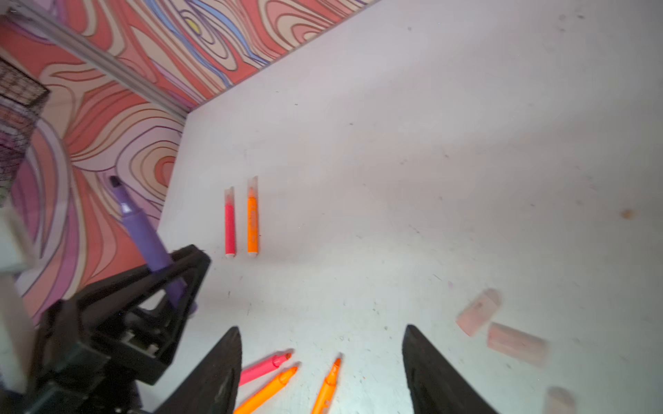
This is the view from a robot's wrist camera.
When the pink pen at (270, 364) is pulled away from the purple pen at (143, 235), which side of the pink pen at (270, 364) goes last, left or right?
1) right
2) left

2

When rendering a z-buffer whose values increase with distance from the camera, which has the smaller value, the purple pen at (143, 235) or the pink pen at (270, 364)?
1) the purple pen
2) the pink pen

1

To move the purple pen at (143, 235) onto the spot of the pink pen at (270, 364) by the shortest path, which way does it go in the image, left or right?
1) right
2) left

1

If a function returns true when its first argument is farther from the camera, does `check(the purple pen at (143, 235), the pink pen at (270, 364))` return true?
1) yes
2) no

2

